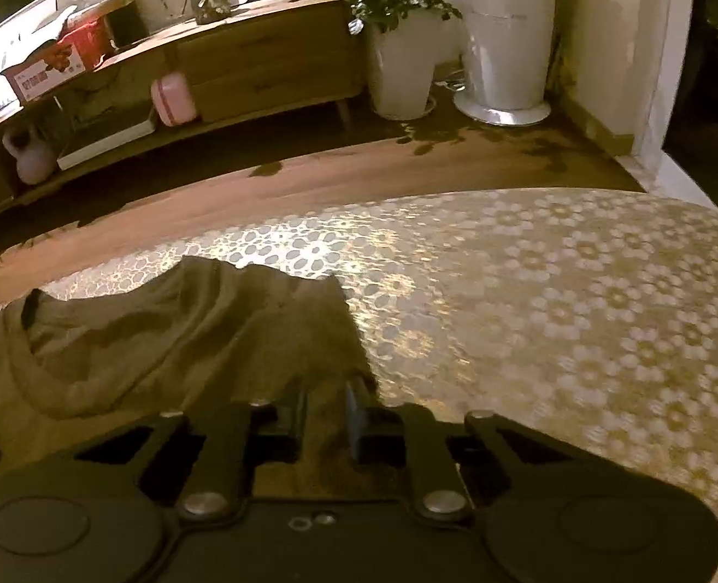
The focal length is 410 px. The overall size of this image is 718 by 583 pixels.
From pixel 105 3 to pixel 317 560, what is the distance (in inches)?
57.14

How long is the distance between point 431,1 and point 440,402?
4.027 ft

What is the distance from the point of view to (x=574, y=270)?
0.835 ft

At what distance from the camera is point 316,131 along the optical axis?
1325 millimetres

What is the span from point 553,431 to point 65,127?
1.806 meters

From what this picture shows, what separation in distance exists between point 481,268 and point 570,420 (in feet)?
0.382

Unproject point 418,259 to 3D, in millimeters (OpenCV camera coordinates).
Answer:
(40, -21, 275)

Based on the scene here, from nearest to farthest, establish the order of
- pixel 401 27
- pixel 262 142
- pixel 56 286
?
pixel 56 286
pixel 401 27
pixel 262 142

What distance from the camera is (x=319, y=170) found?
3.876 feet

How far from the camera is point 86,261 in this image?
3.445 feet

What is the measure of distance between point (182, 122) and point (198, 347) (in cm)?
117.8

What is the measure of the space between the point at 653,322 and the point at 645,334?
14 millimetres

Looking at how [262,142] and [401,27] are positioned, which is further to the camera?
[262,142]

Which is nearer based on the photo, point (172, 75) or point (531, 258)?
point (531, 258)

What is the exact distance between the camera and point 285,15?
0.958m

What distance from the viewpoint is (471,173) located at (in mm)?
1109

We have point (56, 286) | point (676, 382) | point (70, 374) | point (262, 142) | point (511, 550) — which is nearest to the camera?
point (511, 550)

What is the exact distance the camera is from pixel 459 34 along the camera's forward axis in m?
1.216

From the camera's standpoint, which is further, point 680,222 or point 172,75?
point 172,75

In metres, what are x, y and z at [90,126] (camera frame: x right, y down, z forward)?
(-1.041, -0.656, 1.261)

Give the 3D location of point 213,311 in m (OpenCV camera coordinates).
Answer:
(-0.090, 0.012, 0.243)

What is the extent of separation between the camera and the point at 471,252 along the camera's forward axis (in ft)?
0.897

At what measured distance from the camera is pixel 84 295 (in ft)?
0.956
